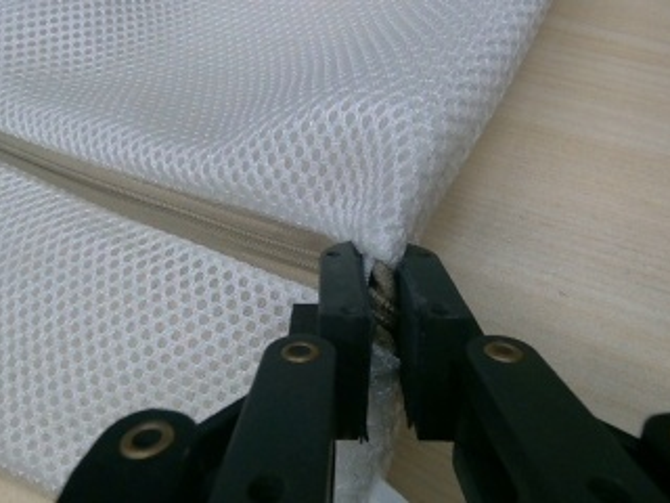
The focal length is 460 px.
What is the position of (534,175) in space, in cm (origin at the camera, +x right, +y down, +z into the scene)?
(6.3, -2.4, 14.2)

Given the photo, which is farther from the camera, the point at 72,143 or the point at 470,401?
the point at 72,143

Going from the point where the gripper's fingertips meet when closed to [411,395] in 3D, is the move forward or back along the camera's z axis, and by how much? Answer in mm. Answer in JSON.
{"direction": "back", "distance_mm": 35}

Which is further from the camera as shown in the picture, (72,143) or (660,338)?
(72,143)

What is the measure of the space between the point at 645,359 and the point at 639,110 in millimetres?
80

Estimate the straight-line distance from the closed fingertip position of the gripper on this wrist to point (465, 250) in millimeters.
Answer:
40

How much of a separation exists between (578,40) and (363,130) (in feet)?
0.359

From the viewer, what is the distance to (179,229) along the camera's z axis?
0.141m

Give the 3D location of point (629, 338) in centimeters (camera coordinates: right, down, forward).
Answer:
(7.8, 2.3, 12.0)

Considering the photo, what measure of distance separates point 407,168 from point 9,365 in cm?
12.0

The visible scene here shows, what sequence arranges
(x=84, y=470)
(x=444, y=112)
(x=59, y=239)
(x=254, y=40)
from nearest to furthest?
(x=84, y=470) < (x=444, y=112) < (x=59, y=239) < (x=254, y=40)

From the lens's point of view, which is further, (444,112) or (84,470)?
(444,112)

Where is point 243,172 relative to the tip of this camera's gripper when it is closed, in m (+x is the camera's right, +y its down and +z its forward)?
(-0.032, -0.026, 0.003)

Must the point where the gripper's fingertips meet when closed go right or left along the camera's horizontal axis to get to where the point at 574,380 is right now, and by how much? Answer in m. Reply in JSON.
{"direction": "right", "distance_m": 0.054}

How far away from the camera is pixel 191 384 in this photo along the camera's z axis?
0.347ft

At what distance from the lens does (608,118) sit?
0.477 feet

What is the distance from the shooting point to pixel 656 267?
125 millimetres

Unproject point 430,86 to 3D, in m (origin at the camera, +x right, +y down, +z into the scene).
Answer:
(0.022, -0.039, 0.107)

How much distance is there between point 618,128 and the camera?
14.3cm

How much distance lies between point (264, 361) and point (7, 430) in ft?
0.308

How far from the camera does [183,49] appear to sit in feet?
0.581

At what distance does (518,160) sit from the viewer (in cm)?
14.5

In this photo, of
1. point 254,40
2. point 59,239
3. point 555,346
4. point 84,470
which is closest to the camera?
point 84,470

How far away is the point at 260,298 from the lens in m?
0.108

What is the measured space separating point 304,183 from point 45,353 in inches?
3.37

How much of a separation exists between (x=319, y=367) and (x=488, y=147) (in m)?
0.111

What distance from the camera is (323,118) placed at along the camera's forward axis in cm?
10.5
